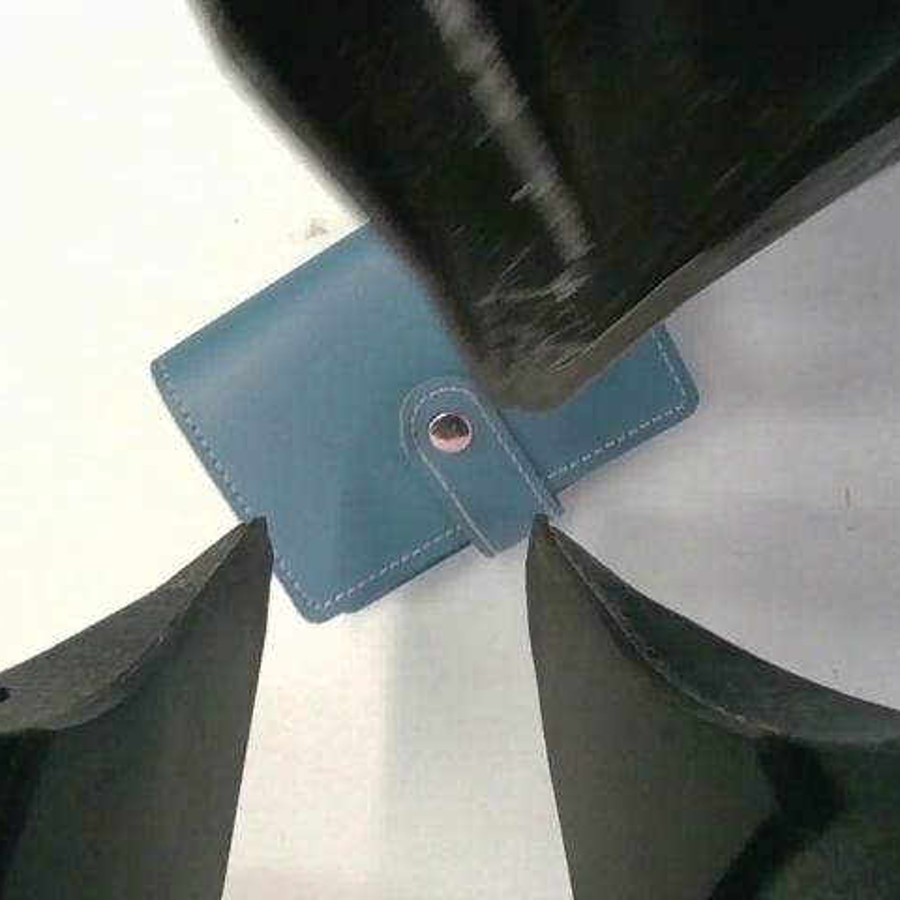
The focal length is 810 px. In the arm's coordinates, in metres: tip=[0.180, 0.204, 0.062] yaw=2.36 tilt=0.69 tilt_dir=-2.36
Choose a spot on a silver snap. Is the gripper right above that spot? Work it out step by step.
Silver snap: pixel (449, 430)
Where the gripper would land: (396, 492)
Gap right in the image ≈ 0.011 m
Gap up in the image ≈ 0.016 m
Image right, in the arm's axes = (cos(yaw), sin(yaw)) = (cos(2.36), sin(2.36)) = (-0.710, 0.704)
Image up, in the arm's axes = (-sin(yaw), cos(yaw)) = (-0.704, -0.710)
Move = gap right × image right + gap up × image up = 0.011 × (-0.710, 0.704) + 0.016 × (-0.704, -0.710) = (-0.019, -0.004) m
Goal = tip + move = (0.180, 0.204) + (-0.019, -0.004) = (0.161, 0.200) m
Distance to move = √((-0.019)² + (-0.004)²) = 0.019 m
Lined up (within 0.02 m)? 0.019 < 0.02, so yes
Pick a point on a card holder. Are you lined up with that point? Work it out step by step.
Card holder: pixel (349, 439)
Where the gripper would land: (396, 492)
Gap right in the image ≈ -0.011 m
Gap up in the image ≈ 0.012 m
Image right, in the arm's axes = (cos(yaw), sin(yaw)) = (cos(2.36), sin(2.36)) = (-0.710, 0.704)
Image up, in the arm's axes = (-sin(yaw), cos(yaw)) = (-0.704, -0.710)
Move = gap right × image right + gap up × image up = -0.011 × (-0.710, 0.704) + 0.012 × (-0.704, -0.710) = (-0.001, -0.016) m
Goal = tip + move = (0.180, 0.204) + (-0.001, -0.016) = (0.179, 0.188) m
Distance to move = √((-0.001)² + (-0.016)²) = 0.016 m
Lined up (within 0.02 m)? 0.016 < 0.02, so yes
